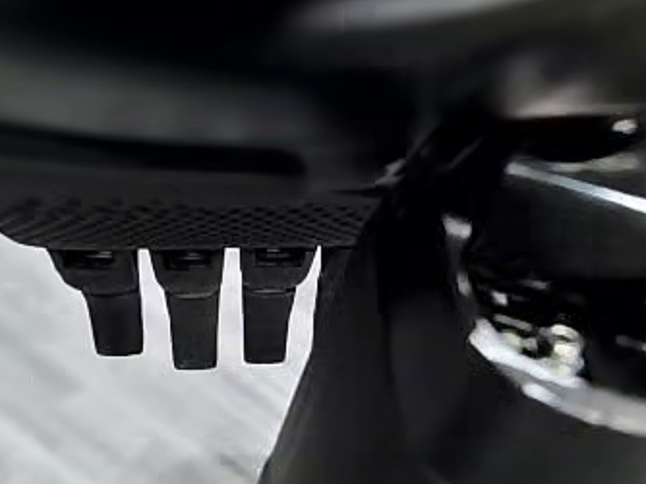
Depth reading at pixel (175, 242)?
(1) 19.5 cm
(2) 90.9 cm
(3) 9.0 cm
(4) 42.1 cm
(3) 9.0 cm
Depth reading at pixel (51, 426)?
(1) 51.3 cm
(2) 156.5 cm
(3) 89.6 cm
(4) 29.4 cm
(1) 51.3 cm
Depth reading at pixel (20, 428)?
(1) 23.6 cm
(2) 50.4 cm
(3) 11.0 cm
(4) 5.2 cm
(2) 50.4 cm
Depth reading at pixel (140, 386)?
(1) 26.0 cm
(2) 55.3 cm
(2) 55.3 cm
